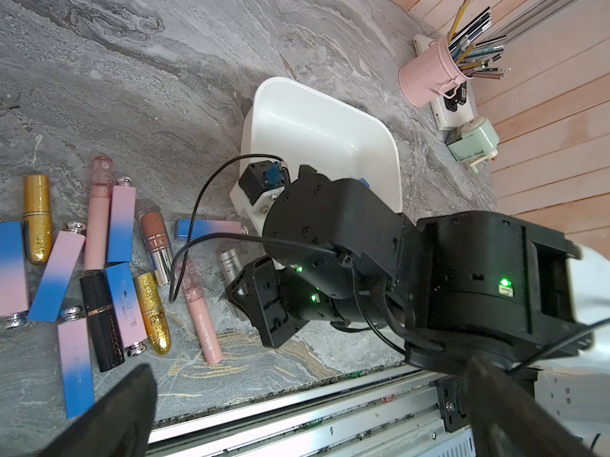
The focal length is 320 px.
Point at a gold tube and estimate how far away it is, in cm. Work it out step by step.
Pixel: (38, 217)
Endpoints: (35, 175), (39, 263)
Apparent size = sqrt((39 - 35)^2 + (263 - 175)^2) = 88 px
Real size: about 7.3 cm
Distance = focal length * real size / apparent size = 320 * 7.3 / 88 = 26.5 cm
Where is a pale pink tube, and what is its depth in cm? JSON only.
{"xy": [193, 290], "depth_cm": 32.8}
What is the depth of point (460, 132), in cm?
68.5
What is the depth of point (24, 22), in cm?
31.8
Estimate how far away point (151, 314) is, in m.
0.300
